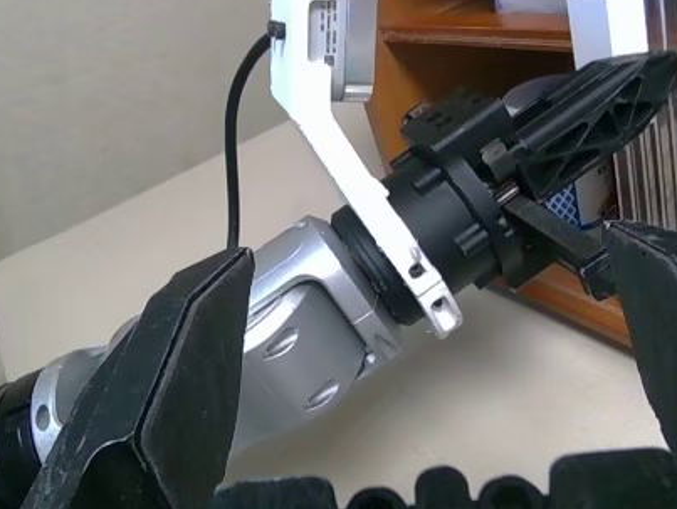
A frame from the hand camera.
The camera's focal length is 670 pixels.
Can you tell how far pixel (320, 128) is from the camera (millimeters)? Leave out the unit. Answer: 209
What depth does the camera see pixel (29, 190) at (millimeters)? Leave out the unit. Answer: 853
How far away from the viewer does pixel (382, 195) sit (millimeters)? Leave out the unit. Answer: 209
